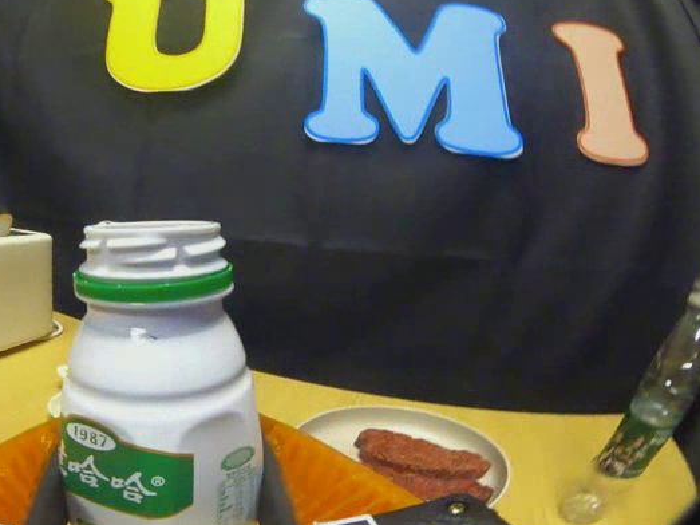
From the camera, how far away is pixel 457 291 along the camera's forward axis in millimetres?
724

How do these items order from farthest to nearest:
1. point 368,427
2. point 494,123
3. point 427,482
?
point 494,123 > point 368,427 > point 427,482

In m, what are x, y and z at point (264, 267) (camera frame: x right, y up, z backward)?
(-0.147, -0.009, -0.745)

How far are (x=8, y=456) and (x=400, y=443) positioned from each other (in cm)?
36.2

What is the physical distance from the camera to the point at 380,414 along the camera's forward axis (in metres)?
0.432

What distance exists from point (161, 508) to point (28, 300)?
0.572 metres

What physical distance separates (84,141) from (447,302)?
799mm

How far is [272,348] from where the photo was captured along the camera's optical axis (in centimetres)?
75.8

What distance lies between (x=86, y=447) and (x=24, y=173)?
1.009 metres

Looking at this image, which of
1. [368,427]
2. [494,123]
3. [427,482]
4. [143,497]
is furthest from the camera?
[494,123]

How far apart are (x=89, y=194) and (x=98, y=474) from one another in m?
0.863

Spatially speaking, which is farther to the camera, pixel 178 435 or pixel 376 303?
pixel 376 303

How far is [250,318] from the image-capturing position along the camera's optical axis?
2.479ft

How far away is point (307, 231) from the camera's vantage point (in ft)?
2.401

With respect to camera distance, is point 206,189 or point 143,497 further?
point 206,189

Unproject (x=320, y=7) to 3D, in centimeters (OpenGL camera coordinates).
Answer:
(-0.5, 53.3, -69.5)

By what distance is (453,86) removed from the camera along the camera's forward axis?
692 mm

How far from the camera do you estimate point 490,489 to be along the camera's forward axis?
31.2cm

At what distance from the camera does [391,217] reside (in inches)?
28.32

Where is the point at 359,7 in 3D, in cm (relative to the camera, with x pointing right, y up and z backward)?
(6.8, 52.2, -68.9)

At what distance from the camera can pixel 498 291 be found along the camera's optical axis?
0.720 meters

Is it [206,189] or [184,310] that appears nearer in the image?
[184,310]

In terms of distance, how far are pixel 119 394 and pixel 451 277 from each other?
67.8 centimetres
